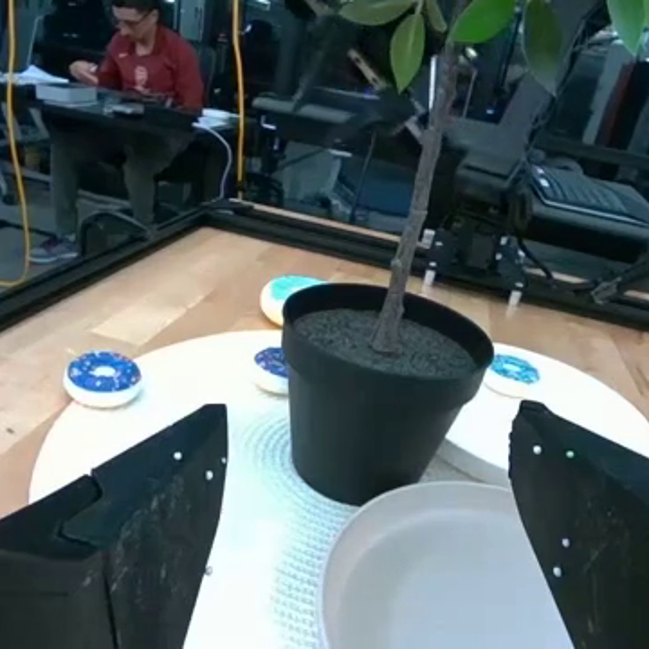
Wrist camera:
the white plate at (431, 579) z-depth (centimetres) = 30
far object the blue-iced donut at (103, 375) vs the matte black round pot = blue-iced donut
required jaw opening for the blue-iced donut at (103, 375) (centimetres) = 5
